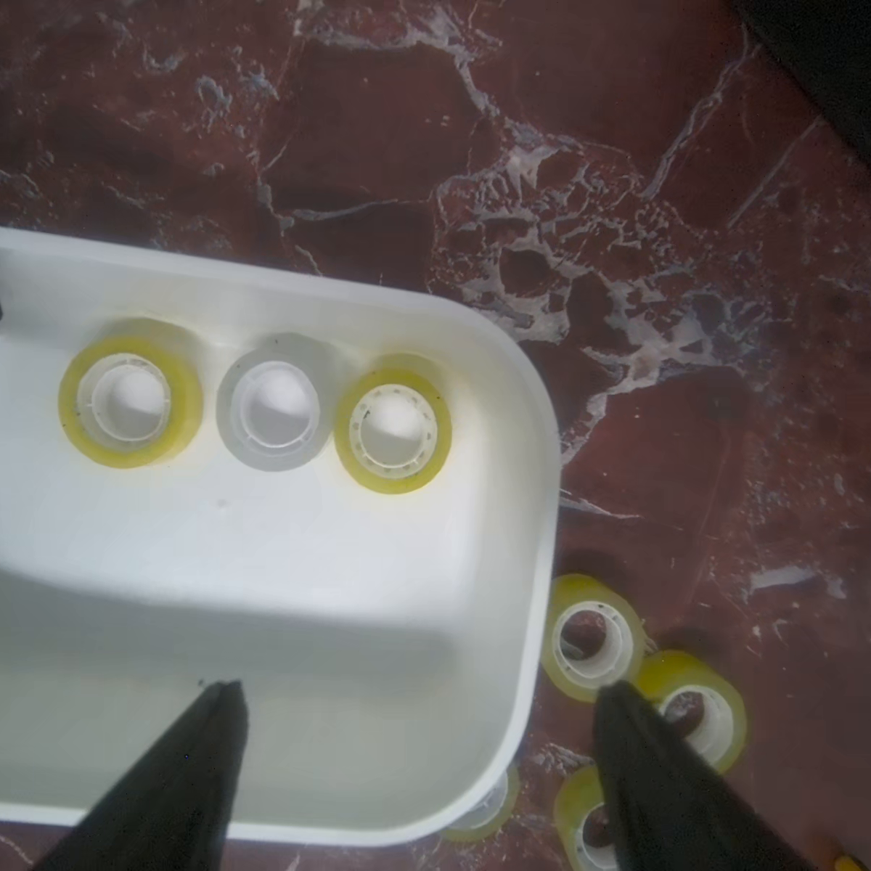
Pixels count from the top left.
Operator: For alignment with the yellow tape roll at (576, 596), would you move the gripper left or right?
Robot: Right.
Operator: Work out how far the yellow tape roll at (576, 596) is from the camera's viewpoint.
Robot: 0.210 m.
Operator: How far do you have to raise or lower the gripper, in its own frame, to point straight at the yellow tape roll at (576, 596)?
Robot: 0.066 m down.
